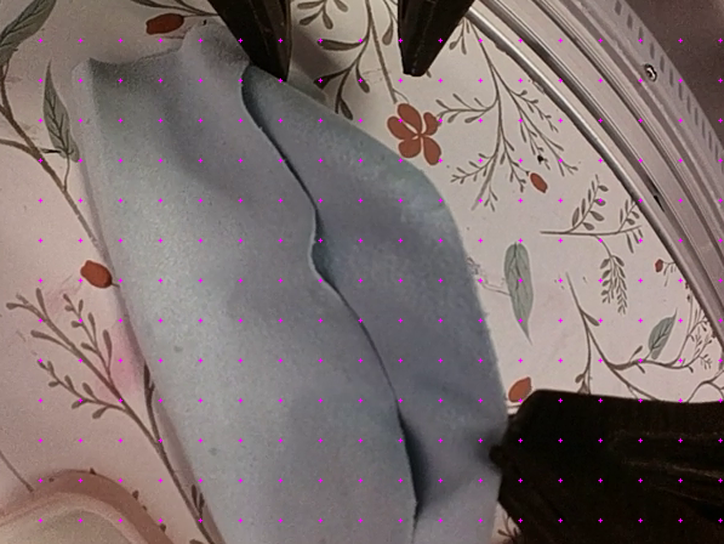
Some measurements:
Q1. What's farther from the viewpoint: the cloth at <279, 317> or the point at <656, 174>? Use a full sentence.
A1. Between the cloth at <279, 317> and the point at <656, 174>, the object deeper in the scene is the point at <656, 174>.

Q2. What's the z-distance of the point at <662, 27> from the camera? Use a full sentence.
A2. In camera coordinates, the point at <662, 27> has a depth of 194mm.

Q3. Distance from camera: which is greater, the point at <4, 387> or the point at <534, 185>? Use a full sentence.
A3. Comparing the point at <534, 185> and the point at <4, 387>, the more distant object is the point at <534, 185>.

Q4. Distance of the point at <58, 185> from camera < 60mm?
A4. no

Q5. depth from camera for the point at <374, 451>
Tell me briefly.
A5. The camera is separated from the point at <374, 451> by 89mm.

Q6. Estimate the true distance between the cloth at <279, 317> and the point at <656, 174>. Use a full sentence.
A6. The straight-line distance between the cloth at <279, 317> and the point at <656, 174> is 190mm.

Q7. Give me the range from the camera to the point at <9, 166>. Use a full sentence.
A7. In camera coordinates, the point at <9, 166> has a depth of 75mm.

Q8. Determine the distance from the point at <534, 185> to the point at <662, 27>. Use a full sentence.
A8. The distance separating the point at <534, 185> and the point at <662, 27> is roughly 207mm.

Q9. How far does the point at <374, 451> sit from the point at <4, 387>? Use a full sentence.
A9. In the real scene, the point at <4, 387> and the point at <374, 451> are separated by 92mm, point to point.

